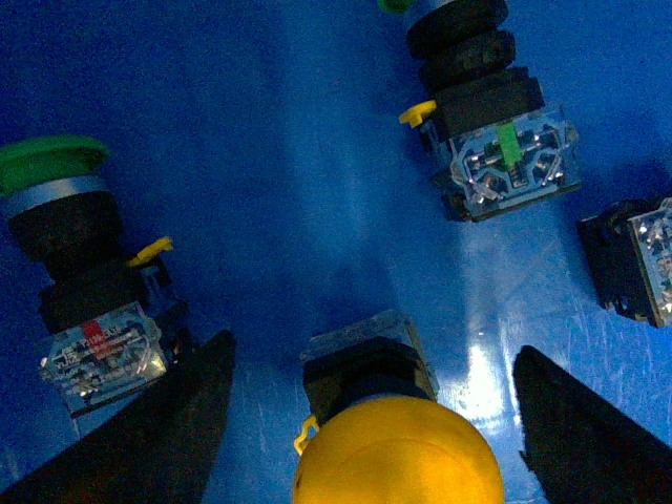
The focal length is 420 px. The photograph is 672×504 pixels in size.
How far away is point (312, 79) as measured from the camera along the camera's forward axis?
145 mm

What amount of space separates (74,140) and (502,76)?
12.1 cm

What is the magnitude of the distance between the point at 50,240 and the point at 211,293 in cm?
5.0

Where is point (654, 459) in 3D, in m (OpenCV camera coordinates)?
(0.051, 0.032, 0.066)

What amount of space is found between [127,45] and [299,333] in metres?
0.118

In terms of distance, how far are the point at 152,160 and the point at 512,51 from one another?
119mm

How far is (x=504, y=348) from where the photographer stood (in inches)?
5.72

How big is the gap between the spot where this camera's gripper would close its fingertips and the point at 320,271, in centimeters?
4.8

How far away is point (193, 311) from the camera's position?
0.144 meters

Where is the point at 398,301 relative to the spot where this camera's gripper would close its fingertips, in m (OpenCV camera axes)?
(0.013, -0.006, 0.043)

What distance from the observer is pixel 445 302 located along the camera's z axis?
145 millimetres

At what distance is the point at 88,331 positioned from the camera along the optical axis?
11.5 centimetres

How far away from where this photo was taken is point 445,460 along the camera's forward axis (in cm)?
6.7

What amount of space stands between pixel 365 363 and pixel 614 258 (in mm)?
87

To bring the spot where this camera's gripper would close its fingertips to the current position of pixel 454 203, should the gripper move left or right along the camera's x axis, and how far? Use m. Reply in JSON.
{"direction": "right", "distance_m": 0.027}

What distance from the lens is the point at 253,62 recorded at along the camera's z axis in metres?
0.146

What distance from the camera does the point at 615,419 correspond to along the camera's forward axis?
0.076 metres

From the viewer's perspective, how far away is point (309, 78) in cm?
14.5

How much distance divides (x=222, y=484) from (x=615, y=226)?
6.06 inches

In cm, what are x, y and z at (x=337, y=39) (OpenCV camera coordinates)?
(0.1, -7.6, 14.6)

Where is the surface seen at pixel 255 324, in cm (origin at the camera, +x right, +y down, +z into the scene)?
(-2.7, 2.3, 14.5)

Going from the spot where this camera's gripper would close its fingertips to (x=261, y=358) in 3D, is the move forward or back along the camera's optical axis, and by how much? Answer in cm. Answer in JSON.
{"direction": "forward", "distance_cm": 4.3}
